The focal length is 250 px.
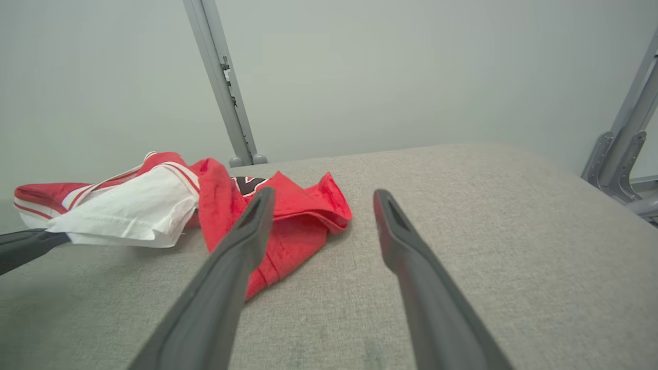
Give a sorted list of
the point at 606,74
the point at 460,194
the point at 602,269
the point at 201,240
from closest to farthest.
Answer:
the point at 602,269, the point at 201,240, the point at 460,194, the point at 606,74

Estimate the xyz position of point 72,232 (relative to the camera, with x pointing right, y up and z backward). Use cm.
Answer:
(-20.6, -4.0, -19.3)

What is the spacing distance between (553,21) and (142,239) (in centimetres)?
83.3

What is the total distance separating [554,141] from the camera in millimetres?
682

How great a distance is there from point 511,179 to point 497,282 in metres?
0.167

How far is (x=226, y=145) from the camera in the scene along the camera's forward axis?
705mm

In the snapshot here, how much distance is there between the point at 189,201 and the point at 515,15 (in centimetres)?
71.6

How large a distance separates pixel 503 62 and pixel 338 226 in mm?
620

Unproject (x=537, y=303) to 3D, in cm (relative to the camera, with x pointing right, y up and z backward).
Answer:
(14.9, -8.6, -17.3)

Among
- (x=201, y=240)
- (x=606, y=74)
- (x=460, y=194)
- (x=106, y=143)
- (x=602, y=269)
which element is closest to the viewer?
(x=602, y=269)

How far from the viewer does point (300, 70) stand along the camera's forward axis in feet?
1.953

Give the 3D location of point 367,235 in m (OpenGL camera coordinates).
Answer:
(0.038, -0.051, -0.244)

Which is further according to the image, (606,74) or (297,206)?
(606,74)

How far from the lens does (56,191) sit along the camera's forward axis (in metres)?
0.271

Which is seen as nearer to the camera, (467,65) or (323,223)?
(323,223)

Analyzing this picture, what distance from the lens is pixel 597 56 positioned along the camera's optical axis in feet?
1.837

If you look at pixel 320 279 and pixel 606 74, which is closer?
pixel 320 279

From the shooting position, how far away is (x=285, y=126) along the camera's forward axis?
675 millimetres

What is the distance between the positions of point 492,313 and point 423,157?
0.242m

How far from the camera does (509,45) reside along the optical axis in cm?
55.7

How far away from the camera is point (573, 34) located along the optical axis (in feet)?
1.761

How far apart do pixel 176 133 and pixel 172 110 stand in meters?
0.066

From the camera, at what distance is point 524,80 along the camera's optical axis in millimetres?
598
